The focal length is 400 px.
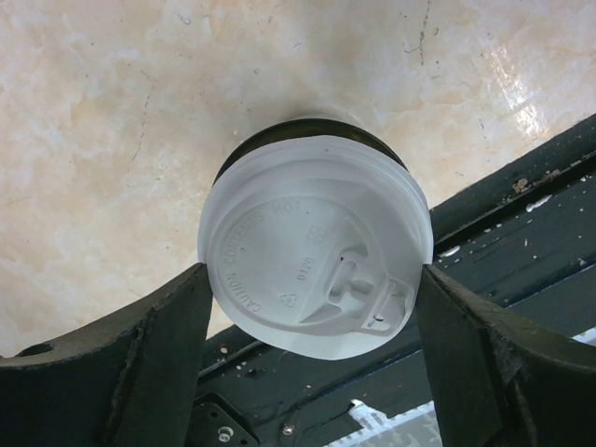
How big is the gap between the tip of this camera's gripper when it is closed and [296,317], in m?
0.017

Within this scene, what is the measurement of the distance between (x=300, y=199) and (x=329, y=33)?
0.446 ft

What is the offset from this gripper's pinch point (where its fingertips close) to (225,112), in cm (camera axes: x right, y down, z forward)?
(-4.9, -8.6, 9.5)

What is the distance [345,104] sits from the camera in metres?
0.238

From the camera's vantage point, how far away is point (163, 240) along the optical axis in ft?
0.931

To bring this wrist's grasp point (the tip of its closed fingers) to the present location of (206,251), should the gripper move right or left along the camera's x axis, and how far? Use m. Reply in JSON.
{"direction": "left", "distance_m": 0.037}

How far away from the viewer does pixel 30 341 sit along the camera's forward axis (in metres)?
0.330

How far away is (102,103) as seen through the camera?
0.246m

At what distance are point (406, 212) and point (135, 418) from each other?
0.097 metres

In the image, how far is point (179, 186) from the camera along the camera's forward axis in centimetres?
26.6

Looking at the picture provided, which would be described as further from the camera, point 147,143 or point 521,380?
point 147,143

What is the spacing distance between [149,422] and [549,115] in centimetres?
25.7

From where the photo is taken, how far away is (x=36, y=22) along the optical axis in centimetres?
22.9

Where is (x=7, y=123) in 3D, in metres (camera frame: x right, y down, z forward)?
(-0.180, -0.062, 0.255)

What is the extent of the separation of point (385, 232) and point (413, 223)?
0.010 metres

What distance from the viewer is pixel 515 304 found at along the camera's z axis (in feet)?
0.930

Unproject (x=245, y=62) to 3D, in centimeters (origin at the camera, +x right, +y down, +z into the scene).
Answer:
(-3.0, -9.2, 23.2)

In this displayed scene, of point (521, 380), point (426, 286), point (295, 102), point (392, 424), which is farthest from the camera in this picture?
point (392, 424)

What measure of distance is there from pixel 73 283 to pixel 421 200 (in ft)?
0.893

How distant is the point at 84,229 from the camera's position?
284 millimetres

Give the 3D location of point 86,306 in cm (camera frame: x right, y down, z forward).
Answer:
(-16.2, 6.4, 31.2)

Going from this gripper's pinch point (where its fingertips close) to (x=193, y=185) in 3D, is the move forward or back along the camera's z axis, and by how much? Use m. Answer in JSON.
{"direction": "forward", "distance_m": 0.116}

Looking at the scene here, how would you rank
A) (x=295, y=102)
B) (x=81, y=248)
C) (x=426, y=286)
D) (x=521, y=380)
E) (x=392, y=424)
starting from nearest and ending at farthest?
(x=521, y=380) → (x=426, y=286) → (x=295, y=102) → (x=81, y=248) → (x=392, y=424)

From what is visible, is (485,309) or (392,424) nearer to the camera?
(485,309)

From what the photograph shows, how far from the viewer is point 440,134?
0.242 metres

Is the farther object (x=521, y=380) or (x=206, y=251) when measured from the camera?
(x=206, y=251)

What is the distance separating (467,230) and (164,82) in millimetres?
215
